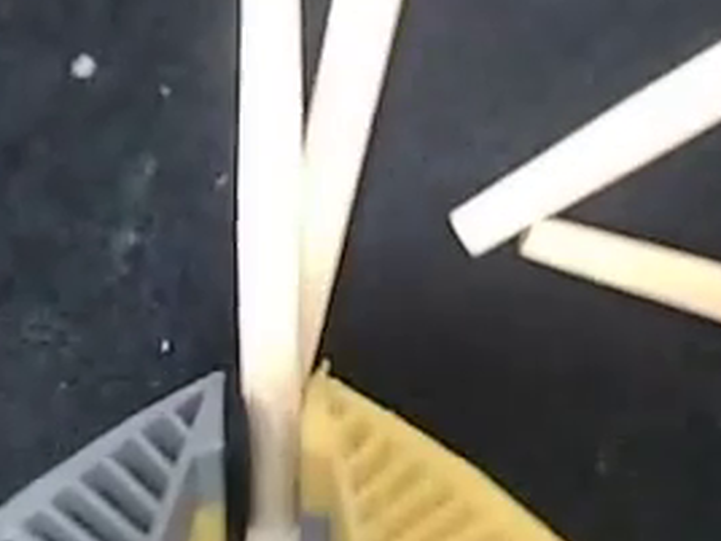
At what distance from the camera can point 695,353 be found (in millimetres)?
124

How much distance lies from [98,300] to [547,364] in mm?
45

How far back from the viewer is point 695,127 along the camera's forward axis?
0.115 meters

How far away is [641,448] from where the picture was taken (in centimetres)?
12.7

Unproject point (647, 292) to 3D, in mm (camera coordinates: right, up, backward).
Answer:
(28, -2, -121)

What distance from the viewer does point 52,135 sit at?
0.112 m

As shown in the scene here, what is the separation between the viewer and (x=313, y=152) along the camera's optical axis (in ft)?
0.373

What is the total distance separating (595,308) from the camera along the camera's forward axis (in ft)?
0.398

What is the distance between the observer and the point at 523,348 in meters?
0.122

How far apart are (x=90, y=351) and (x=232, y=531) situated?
0.023 metres

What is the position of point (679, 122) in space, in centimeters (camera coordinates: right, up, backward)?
(2.9, 1.4, -11.4)

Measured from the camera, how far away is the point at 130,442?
0.376 ft

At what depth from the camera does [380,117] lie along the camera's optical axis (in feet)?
0.370

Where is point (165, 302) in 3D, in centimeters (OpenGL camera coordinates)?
(-1.9, -0.3, -11.9)

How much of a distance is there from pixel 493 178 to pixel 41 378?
4.9 cm

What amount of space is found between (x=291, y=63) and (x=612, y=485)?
5.6 cm

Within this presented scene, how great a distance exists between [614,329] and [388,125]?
0.031 m
